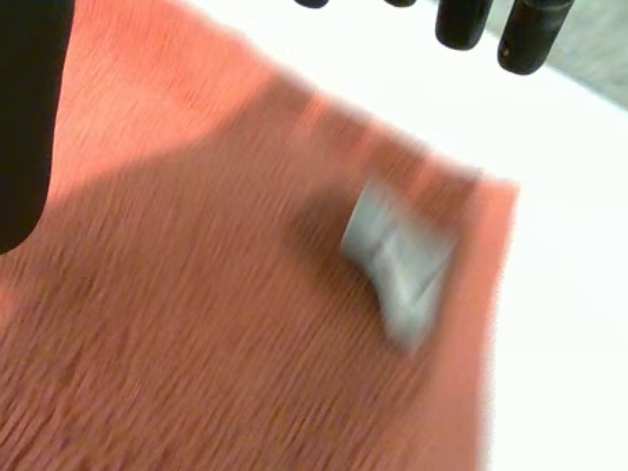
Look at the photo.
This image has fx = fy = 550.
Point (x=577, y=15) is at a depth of 47.6 cm.
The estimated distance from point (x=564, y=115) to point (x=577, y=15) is 12.1 cm.
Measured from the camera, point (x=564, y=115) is 42.3 cm away.
